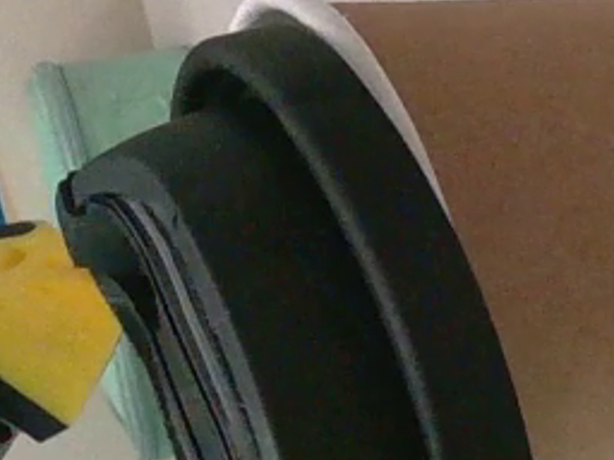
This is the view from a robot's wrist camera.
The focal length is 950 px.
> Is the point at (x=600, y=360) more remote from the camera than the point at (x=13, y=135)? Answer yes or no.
no
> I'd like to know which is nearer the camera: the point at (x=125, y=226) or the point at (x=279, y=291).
The point at (x=279, y=291) sits closer.
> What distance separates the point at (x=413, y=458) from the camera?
Estimated at 90 mm.
